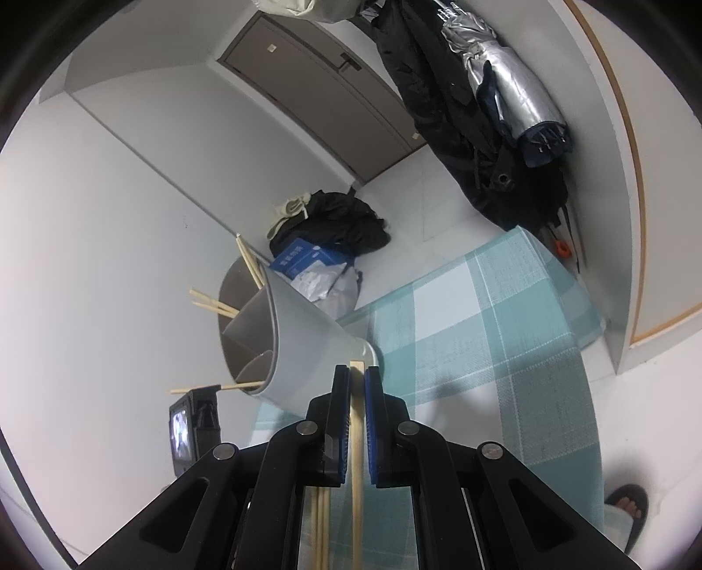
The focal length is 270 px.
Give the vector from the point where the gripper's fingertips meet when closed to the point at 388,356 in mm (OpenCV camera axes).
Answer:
(30, 19, 150)

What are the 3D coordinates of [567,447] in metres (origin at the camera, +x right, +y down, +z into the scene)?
(0.125, 0.086, 0.108)

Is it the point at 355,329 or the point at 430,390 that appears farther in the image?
the point at 355,329

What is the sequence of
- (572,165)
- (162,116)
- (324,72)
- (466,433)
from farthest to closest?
(324,72) > (162,116) > (572,165) > (466,433)

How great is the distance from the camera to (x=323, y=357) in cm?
22.7

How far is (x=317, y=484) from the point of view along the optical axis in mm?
64

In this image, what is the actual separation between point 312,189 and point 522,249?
1.99 m

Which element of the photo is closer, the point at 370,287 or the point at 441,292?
the point at 441,292

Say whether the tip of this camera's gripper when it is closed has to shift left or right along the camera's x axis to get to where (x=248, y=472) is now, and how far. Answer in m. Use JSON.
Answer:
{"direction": "left", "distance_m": 0.031}

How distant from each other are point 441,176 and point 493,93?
4.542 ft

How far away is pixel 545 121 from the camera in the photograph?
0.568 feet

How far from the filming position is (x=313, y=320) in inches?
9.15

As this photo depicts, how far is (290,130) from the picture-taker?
79.44 inches

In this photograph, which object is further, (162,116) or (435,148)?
(162,116)

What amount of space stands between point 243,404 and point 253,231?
2.997ft

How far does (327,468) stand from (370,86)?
2.42m

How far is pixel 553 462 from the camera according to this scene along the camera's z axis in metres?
0.11

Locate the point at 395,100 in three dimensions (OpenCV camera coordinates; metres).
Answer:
(0.296, -1.663, 1.737)

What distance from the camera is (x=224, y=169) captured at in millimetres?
1361

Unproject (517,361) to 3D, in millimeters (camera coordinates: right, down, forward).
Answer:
(117, 42, 172)

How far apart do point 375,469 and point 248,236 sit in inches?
58.40

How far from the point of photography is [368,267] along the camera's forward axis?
1.36 m

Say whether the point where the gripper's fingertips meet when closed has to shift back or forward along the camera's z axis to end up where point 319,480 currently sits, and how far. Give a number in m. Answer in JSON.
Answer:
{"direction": "back", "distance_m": 0.066}

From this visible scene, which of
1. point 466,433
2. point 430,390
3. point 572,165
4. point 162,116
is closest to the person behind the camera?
point 466,433

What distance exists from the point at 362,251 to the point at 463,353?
1.32m

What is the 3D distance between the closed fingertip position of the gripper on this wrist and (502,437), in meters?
0.11

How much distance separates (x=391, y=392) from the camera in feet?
0.81
